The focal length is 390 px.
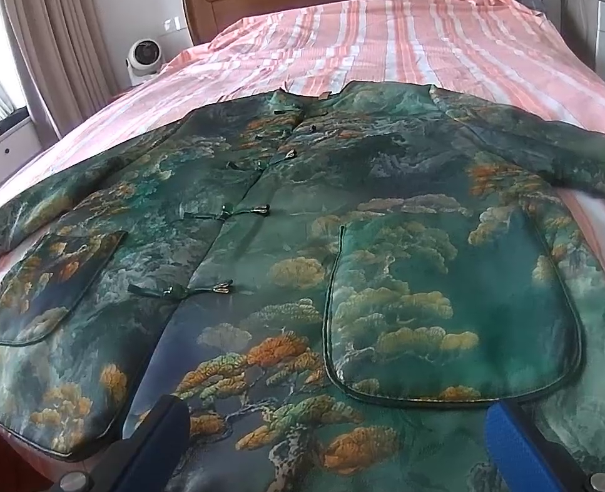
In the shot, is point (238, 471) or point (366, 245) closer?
point (238, 471)

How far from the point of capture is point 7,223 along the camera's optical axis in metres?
0.471

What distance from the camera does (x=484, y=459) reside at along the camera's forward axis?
13.1 centimetres

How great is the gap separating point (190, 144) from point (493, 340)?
1.524ft

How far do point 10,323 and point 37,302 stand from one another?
1.45 inches

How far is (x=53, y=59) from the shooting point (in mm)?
1727

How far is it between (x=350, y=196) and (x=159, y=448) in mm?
250

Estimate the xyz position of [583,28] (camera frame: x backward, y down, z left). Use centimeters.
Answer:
(-122.3, -107.9, -125.4)

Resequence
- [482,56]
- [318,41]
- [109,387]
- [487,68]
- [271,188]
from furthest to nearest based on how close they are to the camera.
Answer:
1. [318,41]
2. [482,56]
3. [487,68]
4. [271,188]
5. [109,387]

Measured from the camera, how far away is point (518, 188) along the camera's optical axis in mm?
267

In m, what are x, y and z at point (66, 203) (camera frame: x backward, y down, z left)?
(-0.458, -0.068, 0.327)

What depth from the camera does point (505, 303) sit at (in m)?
0.185

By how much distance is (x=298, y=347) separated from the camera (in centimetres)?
19.5

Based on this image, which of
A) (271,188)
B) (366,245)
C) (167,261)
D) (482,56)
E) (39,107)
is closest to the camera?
(366,245)

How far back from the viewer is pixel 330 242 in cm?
26.0

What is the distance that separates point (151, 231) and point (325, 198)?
0.158 metres

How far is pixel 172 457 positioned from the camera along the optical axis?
0.297 ft

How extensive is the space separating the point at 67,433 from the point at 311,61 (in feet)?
3.515

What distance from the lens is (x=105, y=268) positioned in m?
0.300

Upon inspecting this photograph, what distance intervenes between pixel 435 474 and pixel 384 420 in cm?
3.4

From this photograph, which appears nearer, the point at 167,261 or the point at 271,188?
the point at 167,261

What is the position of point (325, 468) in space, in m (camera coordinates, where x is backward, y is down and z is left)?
(-0.143, 0.094, -0.008)

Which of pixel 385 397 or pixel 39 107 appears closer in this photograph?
pixel 385 397
